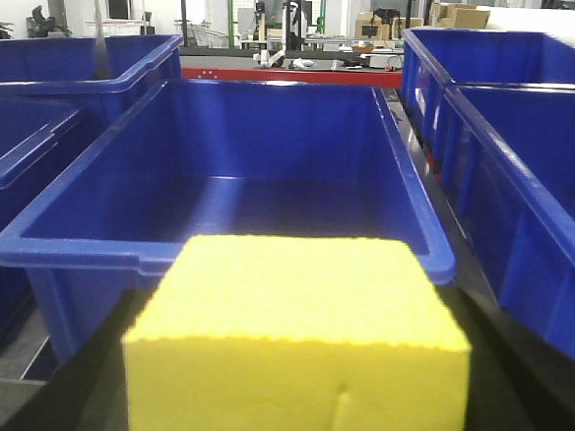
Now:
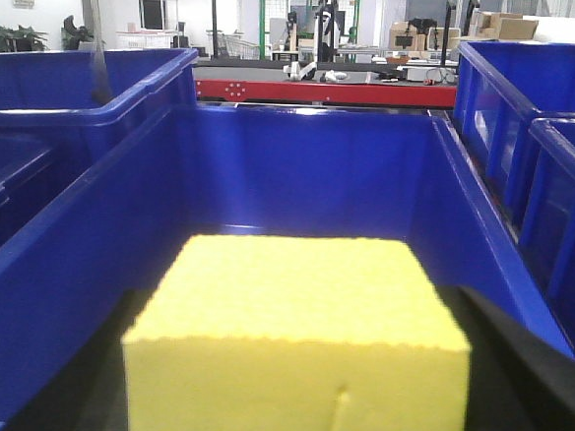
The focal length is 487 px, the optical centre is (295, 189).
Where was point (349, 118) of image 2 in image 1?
[309, 89]
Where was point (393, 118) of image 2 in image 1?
[344, 88]
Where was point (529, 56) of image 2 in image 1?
[462, 41]
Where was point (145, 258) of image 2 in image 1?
[153, 196]
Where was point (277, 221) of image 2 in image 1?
[254, 174]
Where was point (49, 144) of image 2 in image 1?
[76, 107]
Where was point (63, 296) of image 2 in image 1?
[105, 208]
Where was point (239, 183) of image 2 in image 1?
[223, 143]
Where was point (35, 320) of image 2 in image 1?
[91, 219]
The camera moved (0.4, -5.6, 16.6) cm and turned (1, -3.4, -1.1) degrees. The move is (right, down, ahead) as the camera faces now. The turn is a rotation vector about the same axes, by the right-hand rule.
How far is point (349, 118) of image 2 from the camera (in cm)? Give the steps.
In image 1: (309, 89)
Lens distortion: small
Without the rotation = (309, 89) rotated by (-1, 3.4, 1.1) degrees = (340, 98)
Shift in y = 98 - 118 = -20 px
Pixels from centre = 98 - 189 = -91 px
Depth = (focal length · move down - pixels from centre · move ahead) / shift = (487 · (-5.6) - (-91) · 16.6) / (-20) = (-2727.2 - (-1510.6)) / (-20) = -1216.6 / (-20) = 60.8 cm
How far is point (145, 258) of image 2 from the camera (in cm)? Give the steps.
In image 1: (153, 196)
Lens distortion: small
Without the rotation = (153, 196) rotated by (-1, 3.4, 1.1) degrees = (184, 202)
Shift in y = 202 - 258 = -56 px
Pixels from centre = 202 - 189 = 13 px
Depth = (focal length · move down - pixels from centre · move ahead) / shift = (487 · (-5.6) - 13 · 16.6) / (-56) = (-2727.2 - 215.8) / (-56) = -2943 / (-56) = 52.6 cm
